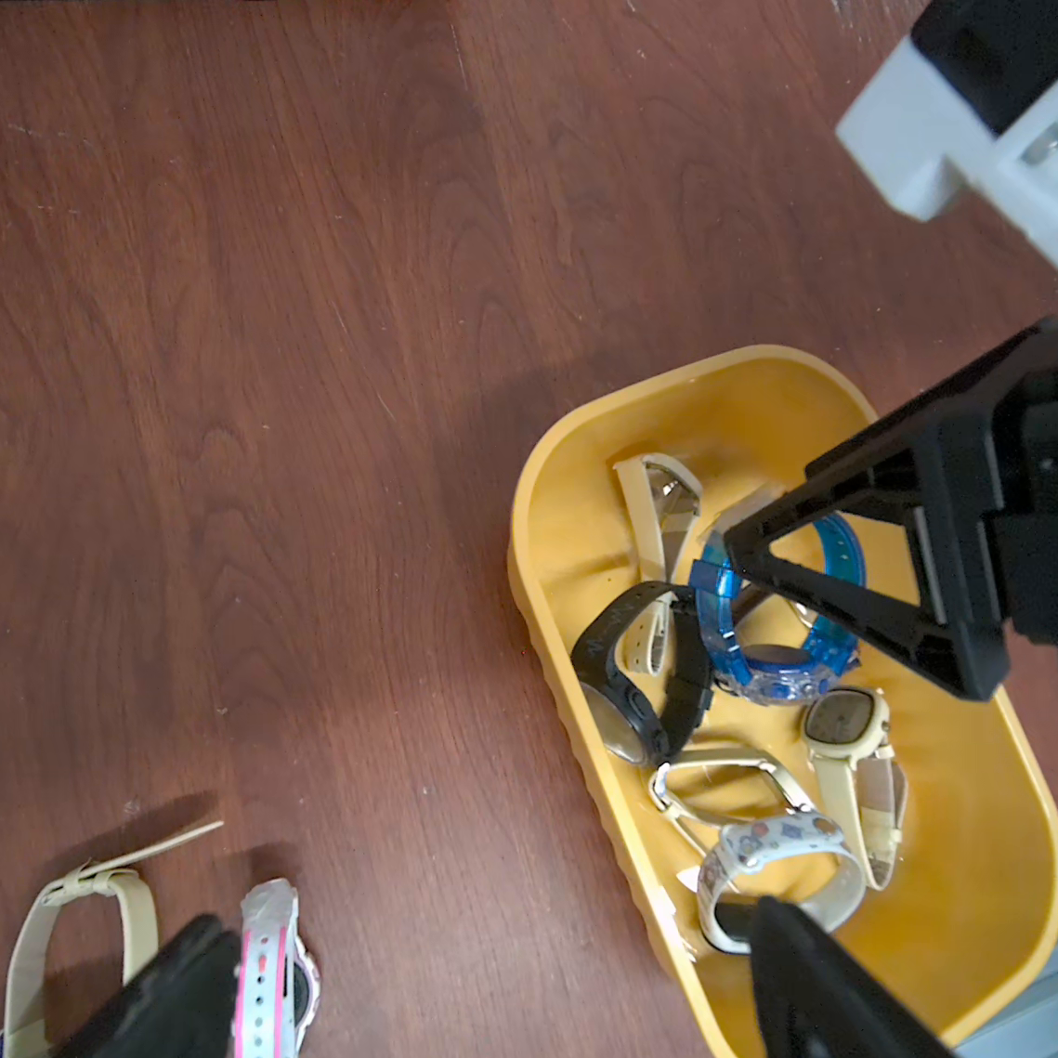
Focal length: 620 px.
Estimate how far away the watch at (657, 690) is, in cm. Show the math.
Actual span ≈ 6.6 cm
Endpoints: (618, 596), (681, 748)
Apparent span = √((681 - 618)² + (748 - 596)²) = 165 px
Depth = focal length · actual span / apparent span = 620 · 6.6 / 165 = 24.8 cm
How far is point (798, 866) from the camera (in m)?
0.274
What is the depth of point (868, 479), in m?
0.184
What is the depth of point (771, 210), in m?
0.346
